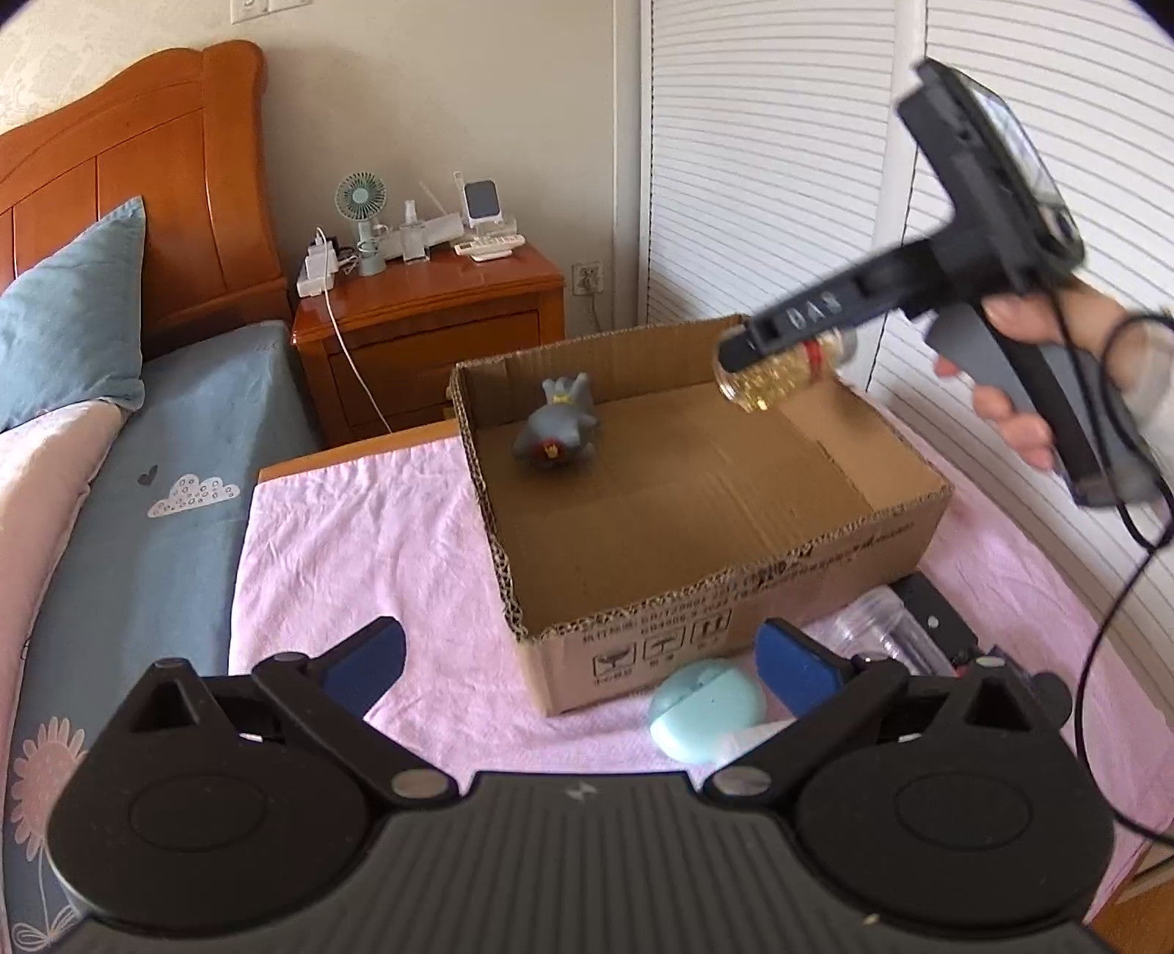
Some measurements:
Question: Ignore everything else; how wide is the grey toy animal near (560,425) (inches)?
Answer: 1.9 in.

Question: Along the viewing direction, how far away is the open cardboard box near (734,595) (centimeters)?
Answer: 23.3 cm.

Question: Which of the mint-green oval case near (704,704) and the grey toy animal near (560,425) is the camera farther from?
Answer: The grey toy animal.

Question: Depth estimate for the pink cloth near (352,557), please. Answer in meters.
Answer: 0.343 m.

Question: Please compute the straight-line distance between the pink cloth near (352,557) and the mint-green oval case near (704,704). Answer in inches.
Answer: 9.5 in.

